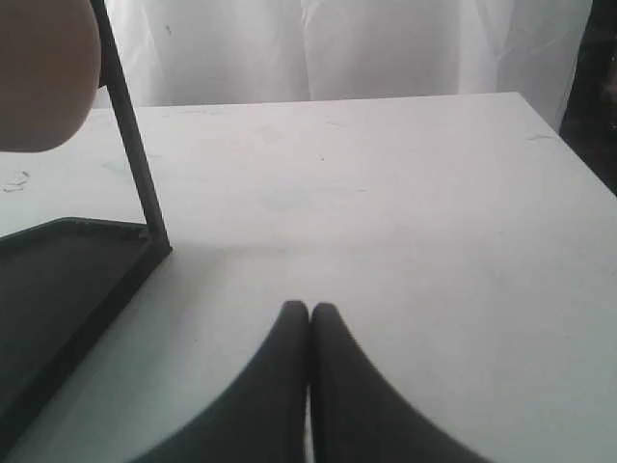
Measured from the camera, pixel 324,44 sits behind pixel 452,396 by 0.455 m.
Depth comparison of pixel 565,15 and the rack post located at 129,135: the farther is pixel 565,15.
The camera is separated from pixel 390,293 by 0.362 m.
